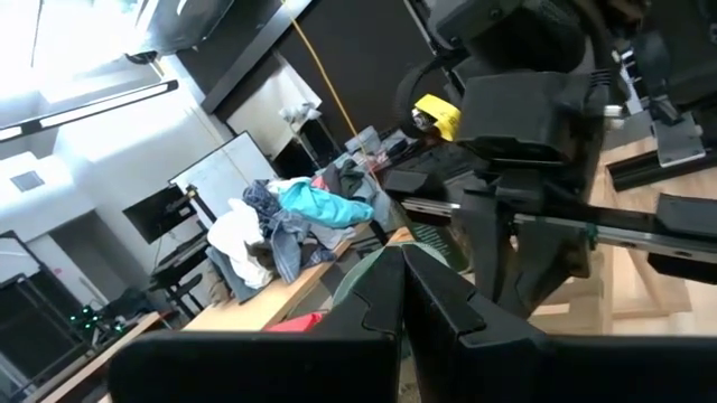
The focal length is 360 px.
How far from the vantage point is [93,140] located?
3949mm

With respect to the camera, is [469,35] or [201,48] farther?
[201,48]

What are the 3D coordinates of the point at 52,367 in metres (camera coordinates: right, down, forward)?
(-2.295, 1.201, 2.661)

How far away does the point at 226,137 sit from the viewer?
498.9cm

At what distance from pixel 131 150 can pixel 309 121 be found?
2.089 m

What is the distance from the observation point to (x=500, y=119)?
170 mm

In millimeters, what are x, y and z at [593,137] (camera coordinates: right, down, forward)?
(111, -33, 172)

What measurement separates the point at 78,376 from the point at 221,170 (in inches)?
107.88

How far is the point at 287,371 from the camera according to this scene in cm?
3.5

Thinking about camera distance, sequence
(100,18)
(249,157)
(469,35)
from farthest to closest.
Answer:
(249,157)
(100,18)
(469,35)

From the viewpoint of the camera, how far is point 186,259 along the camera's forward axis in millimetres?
3371

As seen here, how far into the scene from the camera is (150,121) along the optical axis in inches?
172.83

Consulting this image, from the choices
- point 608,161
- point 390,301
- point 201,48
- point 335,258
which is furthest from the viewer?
point 201,48

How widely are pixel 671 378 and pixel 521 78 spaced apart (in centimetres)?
16.2

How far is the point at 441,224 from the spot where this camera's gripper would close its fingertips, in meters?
0.151

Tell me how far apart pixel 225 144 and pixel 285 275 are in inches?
159.86

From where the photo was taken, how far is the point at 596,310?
0.204 meters

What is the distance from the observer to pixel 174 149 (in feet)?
14.791

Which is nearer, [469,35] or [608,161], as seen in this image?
[469,35]

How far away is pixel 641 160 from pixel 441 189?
0.569m

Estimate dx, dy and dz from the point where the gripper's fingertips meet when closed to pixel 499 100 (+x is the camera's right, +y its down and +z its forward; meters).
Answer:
(0.056, -0.070, 0.063)

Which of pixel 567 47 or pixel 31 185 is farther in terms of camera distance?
pixel 31 185

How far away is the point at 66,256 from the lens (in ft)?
11.909

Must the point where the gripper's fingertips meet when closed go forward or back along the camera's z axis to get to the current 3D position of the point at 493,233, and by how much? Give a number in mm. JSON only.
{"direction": "forward", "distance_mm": 92}

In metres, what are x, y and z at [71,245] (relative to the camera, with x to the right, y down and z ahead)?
(-2.993, 0.411, 3.693)

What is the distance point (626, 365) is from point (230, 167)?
5127 mm

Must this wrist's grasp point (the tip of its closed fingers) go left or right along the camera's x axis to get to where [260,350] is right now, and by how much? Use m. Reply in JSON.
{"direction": "left", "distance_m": 0.020}
